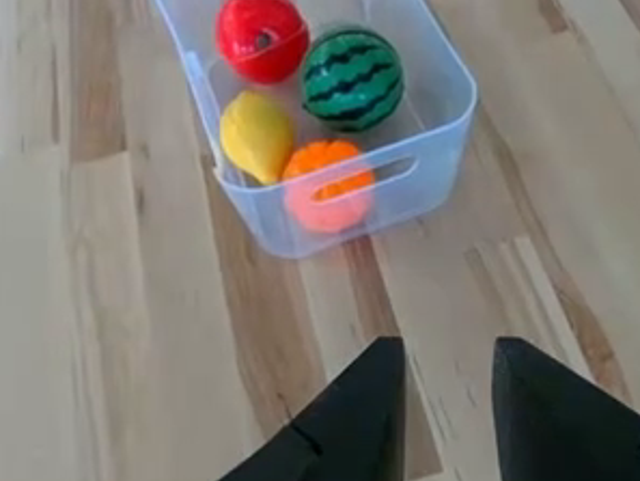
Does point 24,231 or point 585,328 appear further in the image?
point 24,231

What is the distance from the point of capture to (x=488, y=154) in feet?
1.404

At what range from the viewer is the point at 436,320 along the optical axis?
1.234 feet

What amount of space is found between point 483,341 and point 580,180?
122 mm

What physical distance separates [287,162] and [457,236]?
0.106 meters

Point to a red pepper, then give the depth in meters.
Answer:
[261, 31], 0.441 meters

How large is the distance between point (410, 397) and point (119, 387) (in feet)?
0.516

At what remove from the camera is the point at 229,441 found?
0.365 metres

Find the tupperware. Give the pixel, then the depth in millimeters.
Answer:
[414, 149], 350 millimeters

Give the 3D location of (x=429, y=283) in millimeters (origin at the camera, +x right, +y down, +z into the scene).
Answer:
(62, 24, 388)

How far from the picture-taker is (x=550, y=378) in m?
0.087

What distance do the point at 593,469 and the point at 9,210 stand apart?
45.0 cm

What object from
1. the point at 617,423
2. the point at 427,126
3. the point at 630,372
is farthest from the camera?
the point at 427,126

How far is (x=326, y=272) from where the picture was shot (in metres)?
0.401

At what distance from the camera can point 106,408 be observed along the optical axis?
0.383 meters

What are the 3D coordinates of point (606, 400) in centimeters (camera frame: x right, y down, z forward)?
(3.4, 1.9, 7.9)

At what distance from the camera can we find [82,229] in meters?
0.443

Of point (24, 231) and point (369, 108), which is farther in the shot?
point (24, 231)

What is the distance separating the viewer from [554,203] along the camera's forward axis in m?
0.403
